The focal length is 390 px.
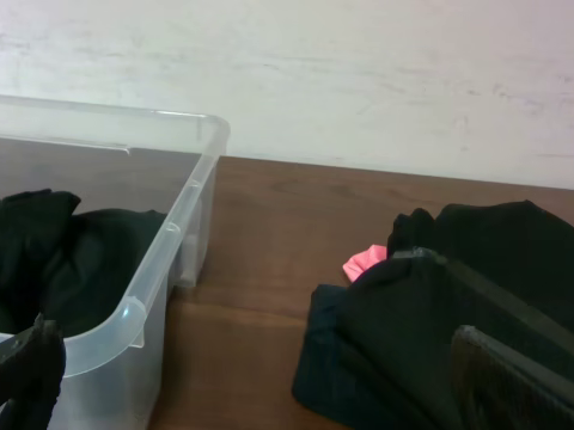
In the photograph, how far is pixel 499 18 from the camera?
1.751ft

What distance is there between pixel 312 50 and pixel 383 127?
0.16 meters

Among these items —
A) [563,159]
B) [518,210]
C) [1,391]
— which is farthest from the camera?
[563,159]

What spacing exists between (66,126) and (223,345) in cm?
25.0

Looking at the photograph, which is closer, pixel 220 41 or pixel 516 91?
pixel 220 41

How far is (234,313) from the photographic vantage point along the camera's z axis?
0.33m

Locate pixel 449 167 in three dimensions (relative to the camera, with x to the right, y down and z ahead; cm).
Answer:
(25.7, -7.5, 64.0)

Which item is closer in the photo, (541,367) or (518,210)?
(541,367)

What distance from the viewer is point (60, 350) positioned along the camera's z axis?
91 millimetres

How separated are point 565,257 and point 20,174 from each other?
0.47 m

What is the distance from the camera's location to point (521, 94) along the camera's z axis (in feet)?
1.92

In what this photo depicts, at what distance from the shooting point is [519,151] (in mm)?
626

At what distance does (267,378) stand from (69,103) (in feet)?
0.98

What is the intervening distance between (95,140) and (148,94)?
0.812 ft

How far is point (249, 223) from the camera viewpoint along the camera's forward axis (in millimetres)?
457

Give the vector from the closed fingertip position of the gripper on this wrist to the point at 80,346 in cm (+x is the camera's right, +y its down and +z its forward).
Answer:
(-6.5, 1.3, 3.7)

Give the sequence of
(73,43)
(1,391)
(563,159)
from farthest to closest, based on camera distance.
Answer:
(563,159), (73,43), (1,391)

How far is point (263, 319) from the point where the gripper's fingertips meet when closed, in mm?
243

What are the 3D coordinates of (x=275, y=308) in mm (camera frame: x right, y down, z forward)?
(-11, 83, 345)

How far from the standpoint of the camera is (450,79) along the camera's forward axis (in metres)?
0.57

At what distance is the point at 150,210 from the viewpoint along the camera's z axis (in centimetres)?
37.1

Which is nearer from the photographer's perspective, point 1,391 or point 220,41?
point 1,391

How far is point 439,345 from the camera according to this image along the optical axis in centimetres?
21.4

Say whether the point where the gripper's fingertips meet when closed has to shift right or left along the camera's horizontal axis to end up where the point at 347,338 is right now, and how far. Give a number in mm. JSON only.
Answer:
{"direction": "right", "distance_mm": 43}

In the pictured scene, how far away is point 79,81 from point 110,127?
28.7cm

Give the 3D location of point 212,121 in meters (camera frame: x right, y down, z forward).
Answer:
(-0.068, -0.085, 0.347)

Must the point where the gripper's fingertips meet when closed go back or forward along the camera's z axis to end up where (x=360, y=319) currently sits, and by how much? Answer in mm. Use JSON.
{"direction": "forward", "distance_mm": 126}
